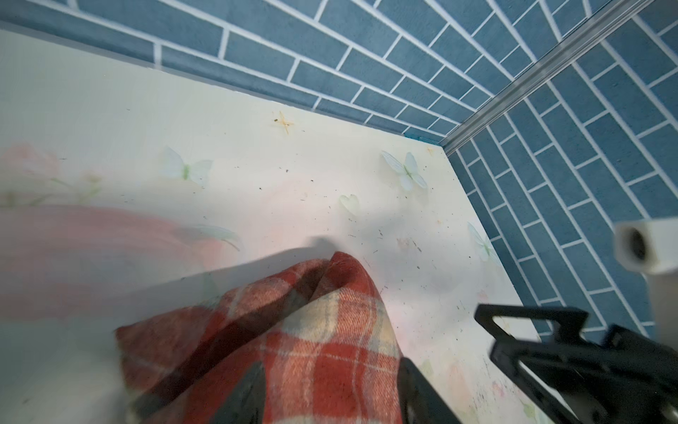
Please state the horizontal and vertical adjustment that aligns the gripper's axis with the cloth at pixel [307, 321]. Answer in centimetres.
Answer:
Move the gripper 1.4 cm to the left and 4.0 cm down.
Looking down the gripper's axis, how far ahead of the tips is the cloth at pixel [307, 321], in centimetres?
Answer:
6.1 cm forward.
